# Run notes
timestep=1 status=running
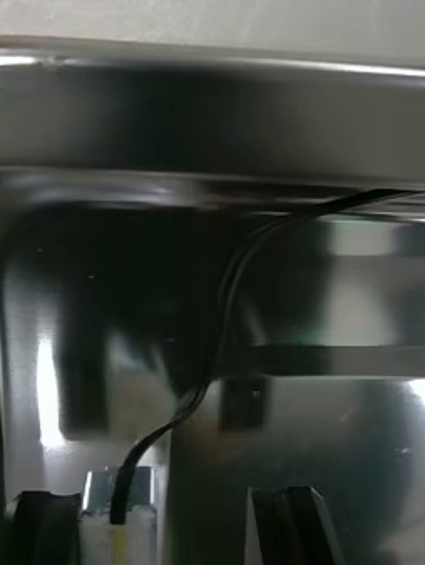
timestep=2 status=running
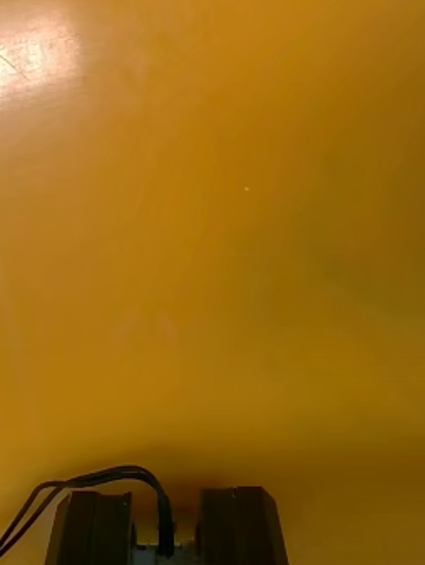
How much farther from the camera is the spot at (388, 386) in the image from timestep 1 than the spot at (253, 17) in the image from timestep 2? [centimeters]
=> 2.5
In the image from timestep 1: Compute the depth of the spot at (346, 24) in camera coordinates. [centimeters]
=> 8.7
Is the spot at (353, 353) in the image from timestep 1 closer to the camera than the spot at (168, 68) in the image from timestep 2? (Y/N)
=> N
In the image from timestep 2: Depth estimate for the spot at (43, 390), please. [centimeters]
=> 10.1
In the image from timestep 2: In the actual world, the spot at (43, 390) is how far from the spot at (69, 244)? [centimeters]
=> 2.3
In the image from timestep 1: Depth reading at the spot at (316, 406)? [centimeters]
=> 11.5
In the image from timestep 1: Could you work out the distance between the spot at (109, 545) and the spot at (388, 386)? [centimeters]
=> 5.2
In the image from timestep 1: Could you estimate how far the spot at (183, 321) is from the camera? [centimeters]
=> 10.7
